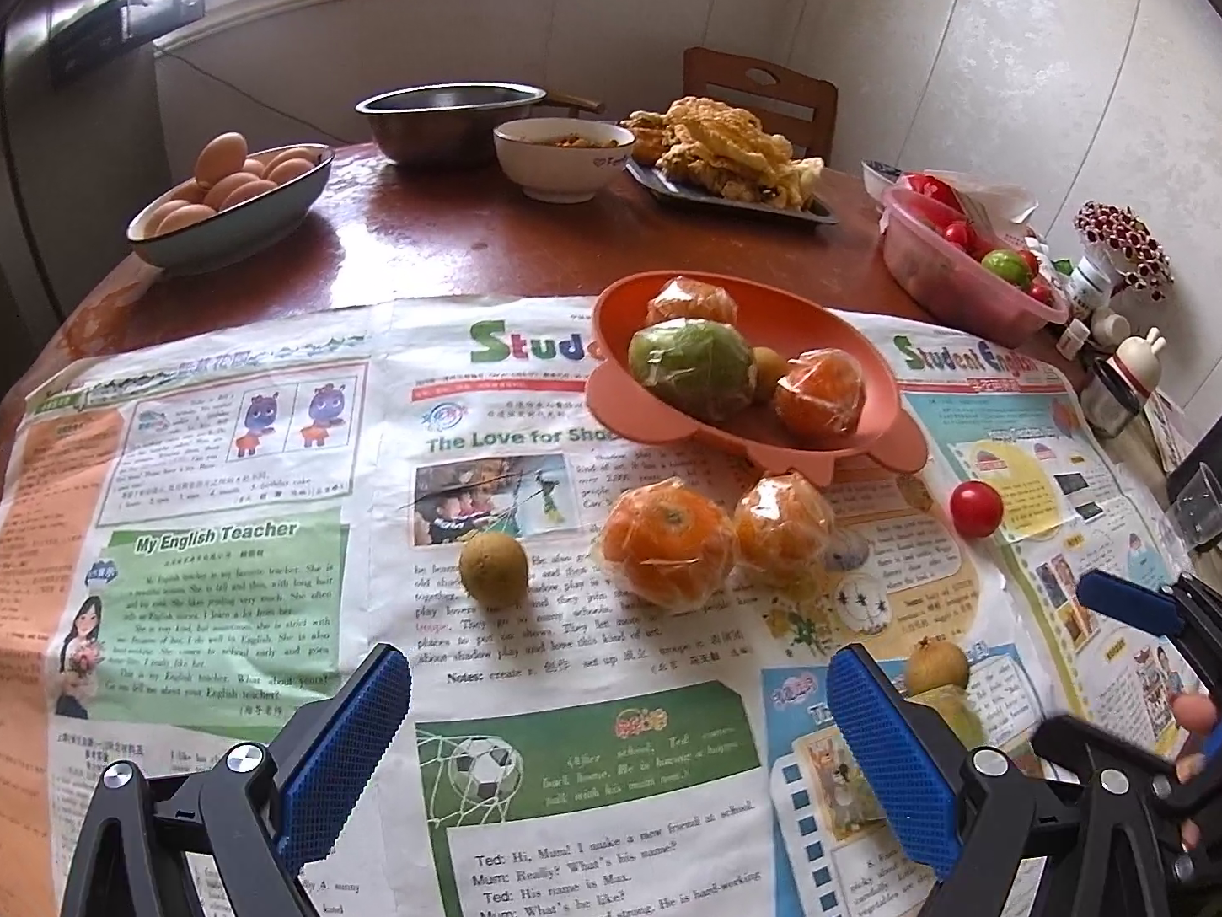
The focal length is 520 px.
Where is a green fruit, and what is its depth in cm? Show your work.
Pixel: (698, 367)
Opposite edges: (629, 344), (754, 386)
Size in pixels = √((754 − 629)² + (386 − 344)²) = 132 px
True size ≈ 5.2 cm
Depth = focal length × true size / size in pixels = 520 × 5.2 / 132 = 20.5 cm
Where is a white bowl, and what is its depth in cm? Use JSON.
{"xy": [548, 172], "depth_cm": 32.4}
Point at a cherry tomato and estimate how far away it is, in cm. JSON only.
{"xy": [974, 503], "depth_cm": 20.5}
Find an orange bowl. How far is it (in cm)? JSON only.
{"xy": [782, 321], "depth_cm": 26.8}
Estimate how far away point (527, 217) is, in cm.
34.0
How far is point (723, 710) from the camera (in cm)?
15.5
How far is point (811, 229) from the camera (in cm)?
42.2
